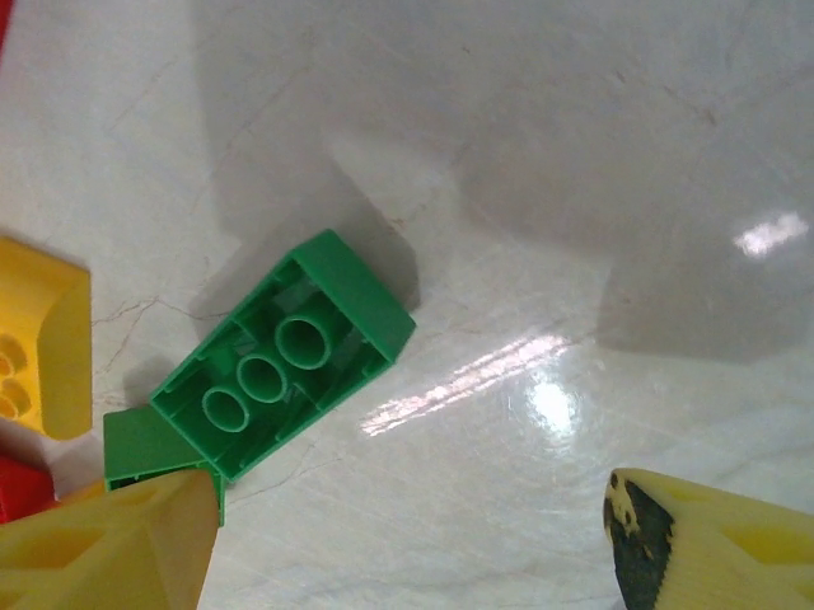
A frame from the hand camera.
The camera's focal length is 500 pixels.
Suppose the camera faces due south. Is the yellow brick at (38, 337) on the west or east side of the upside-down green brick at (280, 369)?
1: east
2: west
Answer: 1
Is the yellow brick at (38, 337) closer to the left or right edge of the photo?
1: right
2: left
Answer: 2
